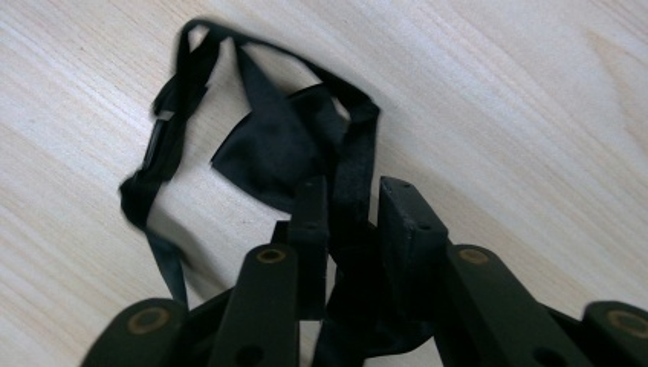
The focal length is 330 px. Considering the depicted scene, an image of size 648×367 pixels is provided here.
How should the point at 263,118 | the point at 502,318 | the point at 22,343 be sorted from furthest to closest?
the point at 22,343 → the point at 263,118 → the point at 502,318

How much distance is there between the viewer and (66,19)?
0.117 m

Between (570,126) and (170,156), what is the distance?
145mm

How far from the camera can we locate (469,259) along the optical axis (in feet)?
0.234

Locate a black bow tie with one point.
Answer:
(280,156)

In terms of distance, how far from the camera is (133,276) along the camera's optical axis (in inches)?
5.15

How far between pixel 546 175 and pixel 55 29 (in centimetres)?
18.5

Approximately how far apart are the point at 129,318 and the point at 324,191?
5.4 cm

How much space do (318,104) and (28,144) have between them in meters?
0.112

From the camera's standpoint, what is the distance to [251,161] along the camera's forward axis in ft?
0.342

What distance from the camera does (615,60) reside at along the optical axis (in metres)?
0.114

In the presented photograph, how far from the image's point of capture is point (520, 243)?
12.5 cm

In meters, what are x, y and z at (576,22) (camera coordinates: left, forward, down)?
(-0.087, 0.112, -0.055)

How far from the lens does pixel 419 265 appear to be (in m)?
0.076

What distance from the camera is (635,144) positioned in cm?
11.8

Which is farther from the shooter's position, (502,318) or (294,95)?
(294,95)

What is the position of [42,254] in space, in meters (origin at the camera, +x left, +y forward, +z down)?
(0.111, 0.130, 0.028)

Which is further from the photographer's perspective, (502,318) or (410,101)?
(410,101)
